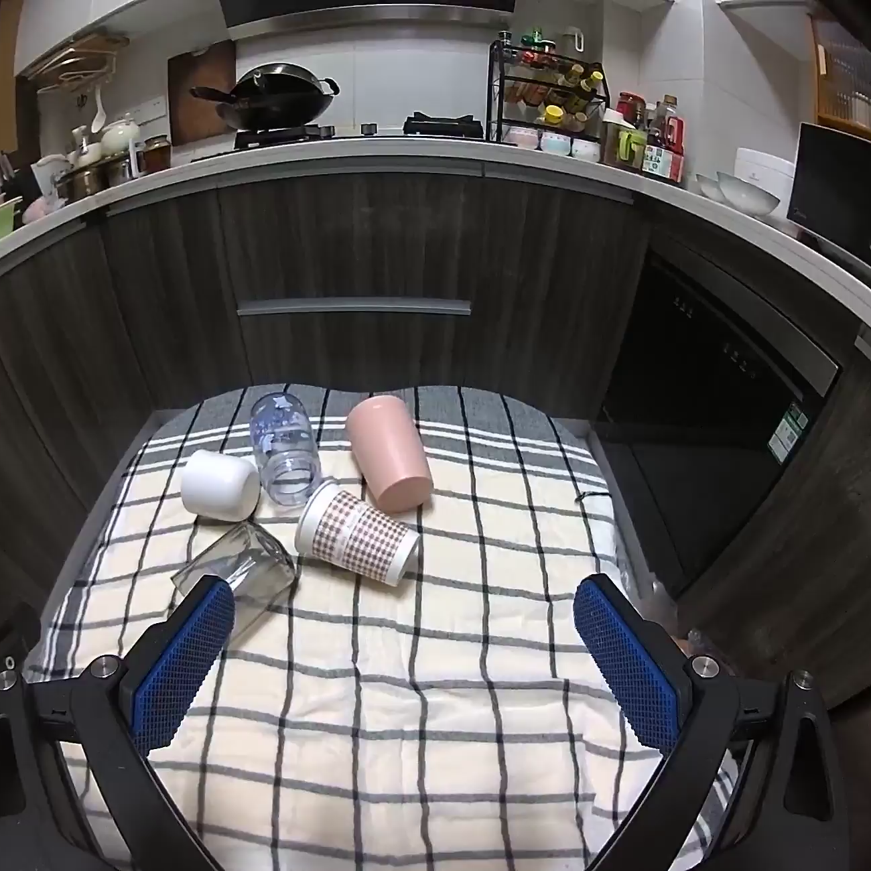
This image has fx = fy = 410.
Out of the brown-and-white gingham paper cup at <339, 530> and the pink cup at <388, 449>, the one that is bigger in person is the pink cup.
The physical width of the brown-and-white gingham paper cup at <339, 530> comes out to 2 inches.
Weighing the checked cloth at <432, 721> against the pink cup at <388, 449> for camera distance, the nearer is the checked cloth.
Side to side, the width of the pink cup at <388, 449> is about 3 inches.
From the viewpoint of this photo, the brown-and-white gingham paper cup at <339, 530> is 13 inches away.
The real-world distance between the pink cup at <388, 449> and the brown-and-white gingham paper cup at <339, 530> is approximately 4 inches.
